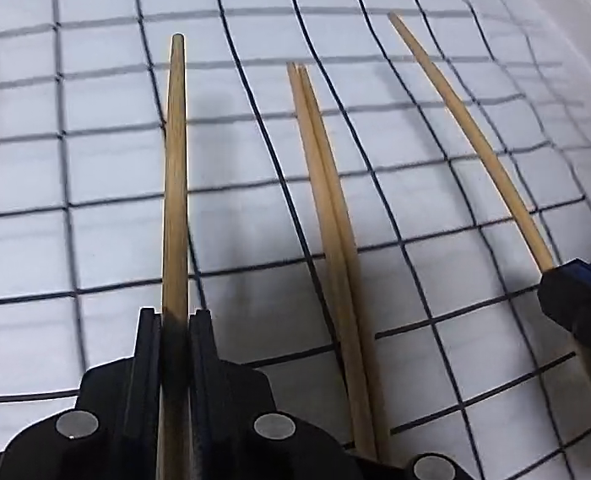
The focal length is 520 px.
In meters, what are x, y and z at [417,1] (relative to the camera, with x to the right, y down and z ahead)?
(0.092, -0.161, 0.329)

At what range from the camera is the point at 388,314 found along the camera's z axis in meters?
0.21

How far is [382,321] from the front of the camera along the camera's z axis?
21.3cm

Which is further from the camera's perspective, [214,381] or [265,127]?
[265,127]

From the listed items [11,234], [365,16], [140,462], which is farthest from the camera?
[365,16]

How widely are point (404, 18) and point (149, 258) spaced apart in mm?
237

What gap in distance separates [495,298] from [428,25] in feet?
0.63

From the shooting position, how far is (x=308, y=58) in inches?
11.07

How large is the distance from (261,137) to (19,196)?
0.12 m

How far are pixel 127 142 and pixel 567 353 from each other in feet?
0.78

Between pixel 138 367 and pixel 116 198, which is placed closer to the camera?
pixel 138 367

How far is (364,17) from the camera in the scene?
309 mm

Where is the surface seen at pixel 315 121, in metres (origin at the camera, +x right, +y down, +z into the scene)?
(0.011, -0.059, 0.256)

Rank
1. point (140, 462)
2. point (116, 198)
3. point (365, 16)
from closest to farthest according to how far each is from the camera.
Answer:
point (140, 462) → point (116, 198) → point (365, 16)

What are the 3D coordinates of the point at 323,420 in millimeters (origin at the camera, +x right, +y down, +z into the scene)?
(13, 66, 185)

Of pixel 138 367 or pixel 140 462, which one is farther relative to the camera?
pixel 138 367

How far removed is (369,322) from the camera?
0.21 metres

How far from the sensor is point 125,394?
0.09m

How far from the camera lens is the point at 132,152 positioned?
22.1 centimetres

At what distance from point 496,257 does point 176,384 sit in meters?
0.18

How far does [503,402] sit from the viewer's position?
8.19 inches

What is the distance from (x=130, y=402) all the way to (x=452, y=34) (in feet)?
1.08

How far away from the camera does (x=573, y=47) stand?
0.39 meters
